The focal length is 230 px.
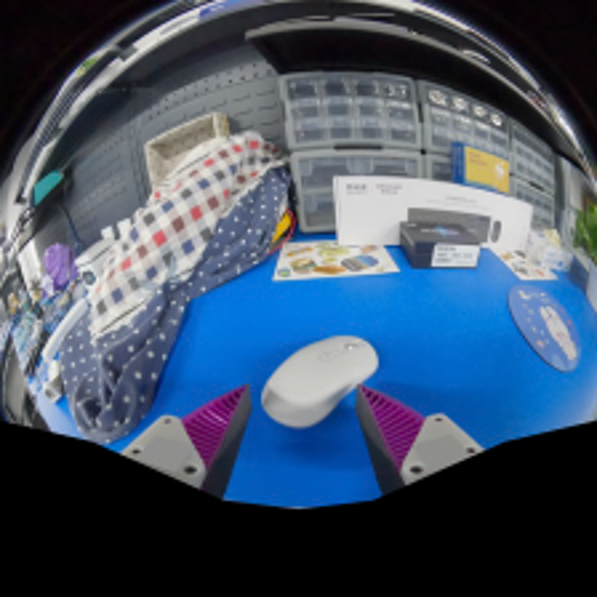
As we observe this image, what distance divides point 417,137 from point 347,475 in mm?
553

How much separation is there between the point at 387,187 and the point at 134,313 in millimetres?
473

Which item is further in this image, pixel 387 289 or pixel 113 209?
pixel 113 209

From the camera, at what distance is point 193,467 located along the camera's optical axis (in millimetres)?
64

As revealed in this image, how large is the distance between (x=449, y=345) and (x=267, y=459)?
225 millimetres

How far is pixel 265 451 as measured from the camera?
16.3cm

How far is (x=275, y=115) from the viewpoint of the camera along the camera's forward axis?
47.4 cm

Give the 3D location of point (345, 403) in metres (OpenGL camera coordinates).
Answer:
(0.042, -0.096, -0.194)

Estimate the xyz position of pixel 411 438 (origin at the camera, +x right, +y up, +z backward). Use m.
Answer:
(0.050, -0.063, -0.081)

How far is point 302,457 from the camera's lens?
0.515 ft

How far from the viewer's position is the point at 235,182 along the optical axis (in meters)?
0.379

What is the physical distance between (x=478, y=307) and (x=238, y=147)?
503 millimetres

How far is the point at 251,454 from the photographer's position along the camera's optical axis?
0.161 metres

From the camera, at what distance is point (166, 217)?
0.972 feet

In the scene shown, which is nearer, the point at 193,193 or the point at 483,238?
the point at 193,193

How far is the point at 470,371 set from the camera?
18.9cm

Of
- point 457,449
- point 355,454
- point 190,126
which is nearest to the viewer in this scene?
point 457,449

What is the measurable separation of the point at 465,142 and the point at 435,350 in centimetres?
47.0

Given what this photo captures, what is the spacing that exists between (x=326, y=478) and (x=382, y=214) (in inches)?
16.53

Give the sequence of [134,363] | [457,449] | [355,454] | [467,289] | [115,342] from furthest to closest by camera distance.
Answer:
[467,289] → [115,342] → [134,363] → [355,454] → [457,449]

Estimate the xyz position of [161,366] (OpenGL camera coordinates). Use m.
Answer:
(-0.166, -0.083, -0.236)

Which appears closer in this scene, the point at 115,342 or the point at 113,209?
the point at 115,342

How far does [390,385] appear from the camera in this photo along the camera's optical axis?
0.661 feet
